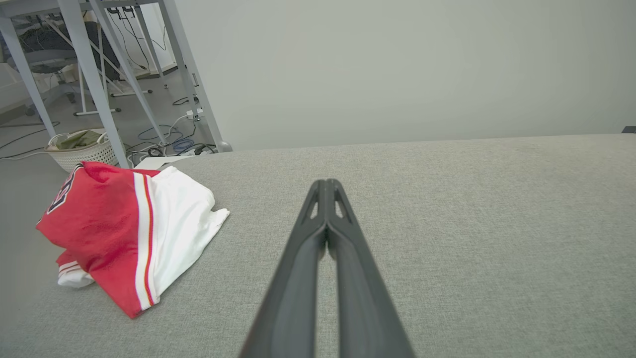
Can you tell how far the spot at pixel 508,187 is from the camera?
A: 27.3 in
B: 12.6 in
C: 59.4 in
D: 5.8 in
=> B
Measure how far the spot at pixel 508,187 and the spot at pixel 491,73 are from each other.
A: 6.9 in
B: 14.8 in
=> B
Which of these two is further from the camera: the spot at pixel 516,289, the spot at pixel 413,41?
A: the spot at pixel 413,41
B: the spot at pixel 516,289
=> A
Judging from the image, how far is the spot at pixel 148,149 from the spot at pixel 413,41?
A: 12.3 in
B: 24.8 in
C: 101.1 in
D: 50.1 in
=> D
Report the depth value at the spot at pixel 231,41.
A: 22.8 in
B: 12.0 in
=> A
Tell me the distance from the viewpoint to the spot at pixel 536,342.
A: 21.5 in
B: 14.9 in
C: 10.3 in
D: 7.2 in
=> D
Can you tell how far the spot at pixel 148,149 is from the camera?
A: 25.5 in
B: 47.6 in
=> B
How far from the spot at pixel 516,289 is the spot at pixel 231,41?
A: 18.9 in
B: 26.8 in
C: 38.1 in
=> B
